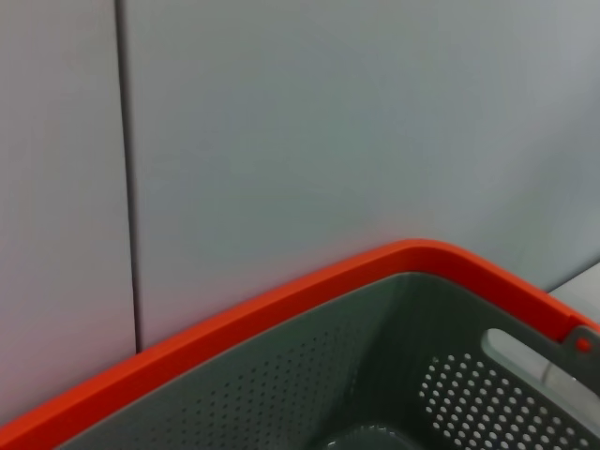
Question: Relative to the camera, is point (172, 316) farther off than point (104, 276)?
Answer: Yes.

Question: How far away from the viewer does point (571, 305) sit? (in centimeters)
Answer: 65.7

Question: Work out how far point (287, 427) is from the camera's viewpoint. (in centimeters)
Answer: 42.4

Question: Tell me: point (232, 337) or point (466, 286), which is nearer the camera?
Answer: point (232, 337)

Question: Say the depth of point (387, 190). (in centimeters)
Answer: 37.6

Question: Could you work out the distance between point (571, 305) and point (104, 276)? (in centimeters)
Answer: 56.4

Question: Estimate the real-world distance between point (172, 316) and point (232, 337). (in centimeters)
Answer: 3.7

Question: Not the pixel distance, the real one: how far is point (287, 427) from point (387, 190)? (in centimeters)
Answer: 19.1

